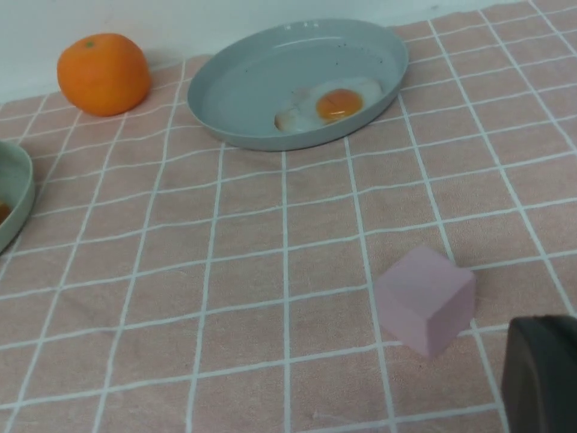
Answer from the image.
- Planning a pinch grasp: is the pink block narrower than the 2.4 cm finger gap?
A: Yes
B: No
- B
- What's the depth of the pink block in this frame?
A: 13 cm
B: 24 cm
- B
